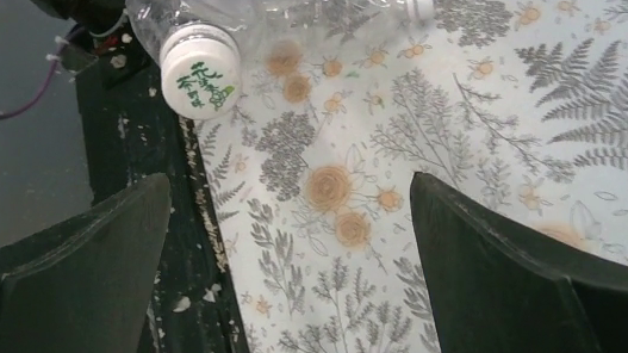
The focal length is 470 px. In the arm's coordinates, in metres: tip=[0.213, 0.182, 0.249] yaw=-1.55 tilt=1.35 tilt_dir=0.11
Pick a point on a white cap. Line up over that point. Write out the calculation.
White cap: at (200, 76)
Where the gripper would land: (420, 280)
Offset right in the picture ≈ -0.030 m
Offset up in the picture ≈ 0.040 m
Picture right, in the arm's axes = (cos(yaw), sin(yaw)) = (cos(-1.55), sin(-1.55)) = (0.021, -1.000)
Picture up, in the arm's axes = (-sin(yaw), cos(yaw)) = (1.000, 0.021)
Move = offset right × picture right + offset up × picture up = -0.030 × (0.021, -1.000) + 0.040 × (1.000, 0.021) = (0.039, 0.031) m
Goal = tip + move = (0.213, 0.182) + (0.039, 0.031) = (0.252, 0.213) m
Distance to move = √(0.039² + 0.031²) = 0.050 m
Already lined up (within 0.02 m)? 0.050 ≥ 0.02, so no
